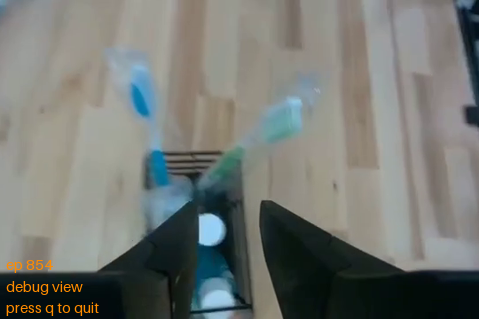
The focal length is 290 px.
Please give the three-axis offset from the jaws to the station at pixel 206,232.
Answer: 0.010 metres to the left; 0.061 metres down; 0.078 metres forward
